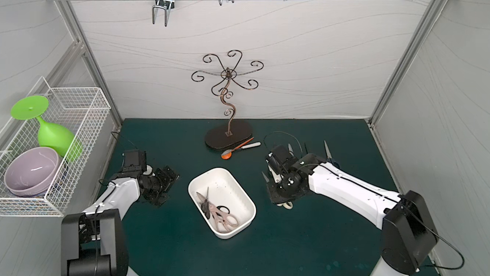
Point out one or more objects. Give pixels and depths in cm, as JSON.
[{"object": "blue handled scissors", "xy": [329, 154], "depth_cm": 111.5}, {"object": "lilac bowl", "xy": [31, 170], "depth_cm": 62.8}, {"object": "bronze jewelry tree stand", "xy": [232, 135], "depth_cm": 116.5}, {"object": "white wire basket", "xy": [35, 162], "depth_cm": 62.4}, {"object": "green plastic goblet", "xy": [60, 138], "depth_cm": 64.2}, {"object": "orange spoon", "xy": [226, 154], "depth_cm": 111.3}]
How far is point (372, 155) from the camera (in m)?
1.14
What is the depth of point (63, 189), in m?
0.61
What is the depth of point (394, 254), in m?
0.48
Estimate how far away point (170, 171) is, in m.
0.86
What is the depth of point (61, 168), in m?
0.60
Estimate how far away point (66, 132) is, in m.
0.65
